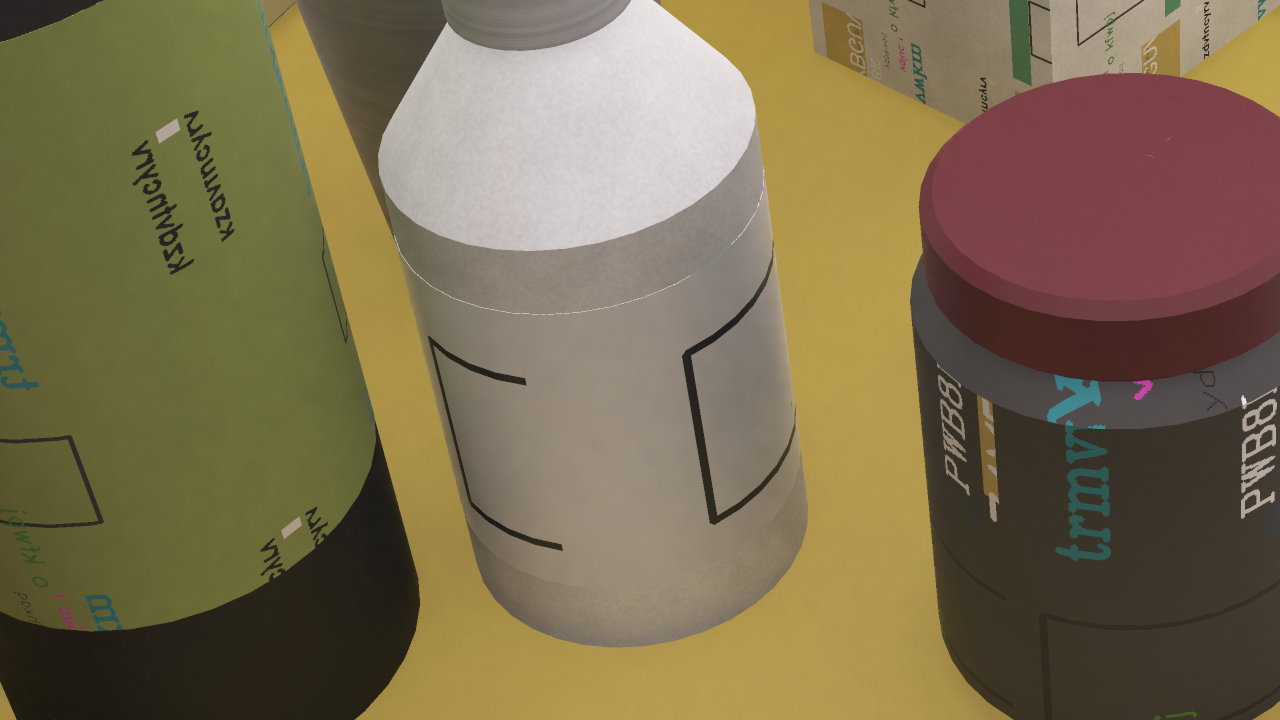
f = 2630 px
1. Find the real distance, not the image one, between the jar at (1106, 399) and the point at (241, 712). Report lengths in m. Roughly is fine. Number only.
0.16
2. Find the real distance, not the image one, between the point at (953, 118) and the point at (793, 89). Report lengths in m. Roughly is fine. Number only.
0.04
3. Find the real distance, not the image one, between the point at (878, 199) and the point at (145, 622). Report lengths in m. Roughly is fine. Number only.
0.19
4. Find the real distance, not the image one, between the point at (232, 411) and the point at (69, 557). Report lengths in m. Roughly is fine. Number only.
0.04
5. How far away from the viewer does the jar at (1106, 399) sit, in m? Roughly is fine. Number only.
0.37
6. The point at (878, 199) is how far from the camera, in m? Roughly is fine. Number only.
0.54
